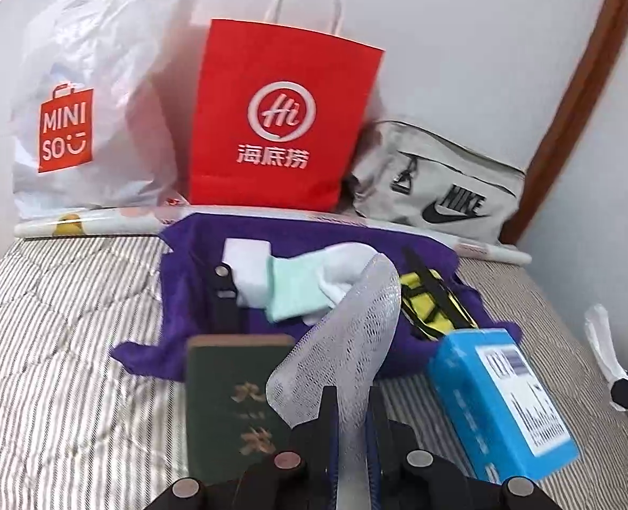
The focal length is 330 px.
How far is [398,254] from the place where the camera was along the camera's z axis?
1.474 feet

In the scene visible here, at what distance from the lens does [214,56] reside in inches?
13.38

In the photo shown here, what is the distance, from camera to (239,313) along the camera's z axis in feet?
1.002

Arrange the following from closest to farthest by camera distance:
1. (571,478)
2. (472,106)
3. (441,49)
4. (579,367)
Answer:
(571,478), (579,367), (441,49), (472,106)

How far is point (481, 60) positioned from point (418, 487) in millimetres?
674

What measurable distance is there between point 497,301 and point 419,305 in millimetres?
189

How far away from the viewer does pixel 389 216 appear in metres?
0.504

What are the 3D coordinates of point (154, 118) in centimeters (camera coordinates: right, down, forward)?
(-20.5, -18.2, 36.0)

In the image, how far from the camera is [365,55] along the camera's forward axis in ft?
1.233

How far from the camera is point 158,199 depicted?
0.408 m

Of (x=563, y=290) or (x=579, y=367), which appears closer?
(x=579, y=367)

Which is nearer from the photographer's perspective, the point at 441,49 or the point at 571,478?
the point at 571,478

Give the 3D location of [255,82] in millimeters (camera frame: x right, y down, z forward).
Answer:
(-78, -223, 373)

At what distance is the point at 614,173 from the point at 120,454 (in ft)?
2.919

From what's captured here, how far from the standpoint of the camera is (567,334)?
1.427ft

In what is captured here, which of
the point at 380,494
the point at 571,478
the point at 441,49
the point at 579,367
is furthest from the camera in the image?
the point at 441,49

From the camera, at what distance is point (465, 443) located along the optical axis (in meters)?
0.227

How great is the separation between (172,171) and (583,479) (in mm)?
663

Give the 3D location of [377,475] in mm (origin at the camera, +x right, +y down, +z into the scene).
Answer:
(14, 53, 65)

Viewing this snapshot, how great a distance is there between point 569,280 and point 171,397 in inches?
30.45

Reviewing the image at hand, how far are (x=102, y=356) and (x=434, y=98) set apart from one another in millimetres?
629

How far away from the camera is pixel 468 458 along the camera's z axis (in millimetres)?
222

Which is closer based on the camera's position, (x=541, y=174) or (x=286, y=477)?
(x=286, y=477)
